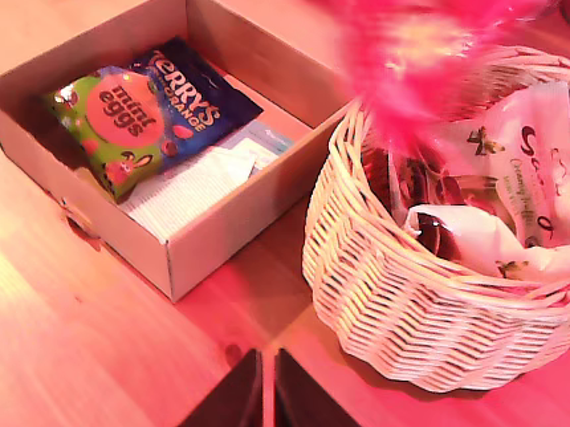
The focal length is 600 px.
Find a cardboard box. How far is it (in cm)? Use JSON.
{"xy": [253, 27], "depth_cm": 48.6}
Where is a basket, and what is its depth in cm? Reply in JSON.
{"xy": [439, 325], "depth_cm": 29.5}
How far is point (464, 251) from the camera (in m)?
0.308
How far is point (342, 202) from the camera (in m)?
0.304
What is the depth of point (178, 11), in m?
0.524
